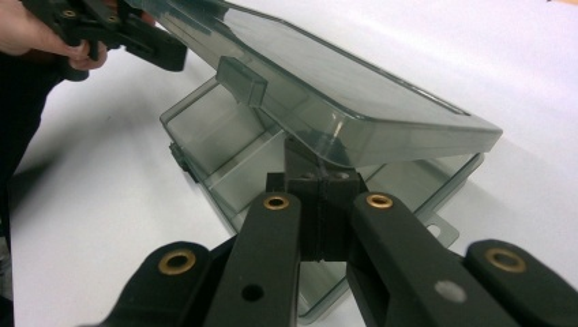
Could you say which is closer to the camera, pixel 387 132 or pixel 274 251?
pixel 274 251

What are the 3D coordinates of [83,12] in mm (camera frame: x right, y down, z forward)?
(-136, -101, 195)

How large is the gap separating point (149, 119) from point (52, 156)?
12.9 centimetres

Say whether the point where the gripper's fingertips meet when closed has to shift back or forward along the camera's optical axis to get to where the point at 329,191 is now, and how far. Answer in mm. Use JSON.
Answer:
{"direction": "back", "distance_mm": 29}

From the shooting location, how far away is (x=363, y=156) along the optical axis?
3.62 inches

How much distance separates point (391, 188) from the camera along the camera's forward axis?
198mm

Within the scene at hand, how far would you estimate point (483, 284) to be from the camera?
0.057 m

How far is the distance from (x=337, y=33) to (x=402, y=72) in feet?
0.303

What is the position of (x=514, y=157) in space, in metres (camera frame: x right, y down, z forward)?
(0.144, -0.004, 0.187)

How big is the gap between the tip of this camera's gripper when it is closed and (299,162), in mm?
22

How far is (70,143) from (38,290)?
0.171 metres

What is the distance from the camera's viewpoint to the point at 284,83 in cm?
9.9

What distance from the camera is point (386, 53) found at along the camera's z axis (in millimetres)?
267

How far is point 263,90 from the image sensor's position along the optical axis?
105 mm

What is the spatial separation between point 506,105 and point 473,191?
0.237 feet

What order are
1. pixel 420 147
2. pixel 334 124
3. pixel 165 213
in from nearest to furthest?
pixel 334 124
pixel 420 147
pixel 165 213

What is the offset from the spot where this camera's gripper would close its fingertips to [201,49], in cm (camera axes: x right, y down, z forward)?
(-5.1, -6.3, 2.9)

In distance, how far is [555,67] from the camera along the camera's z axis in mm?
210

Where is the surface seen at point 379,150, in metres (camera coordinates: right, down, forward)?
(0.030, -0.004, 0.095)

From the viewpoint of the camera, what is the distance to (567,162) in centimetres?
17.5

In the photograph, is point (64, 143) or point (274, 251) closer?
point (274, 251)

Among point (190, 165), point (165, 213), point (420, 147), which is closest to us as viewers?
point (420, 147)

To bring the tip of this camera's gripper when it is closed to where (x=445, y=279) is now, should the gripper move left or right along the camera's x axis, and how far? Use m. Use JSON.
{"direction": "right", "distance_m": 0.019}

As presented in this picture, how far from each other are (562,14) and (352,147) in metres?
0.269

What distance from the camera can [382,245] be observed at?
6.2 centimetres

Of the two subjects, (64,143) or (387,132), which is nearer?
(387,132)

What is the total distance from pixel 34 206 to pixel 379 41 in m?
0.381
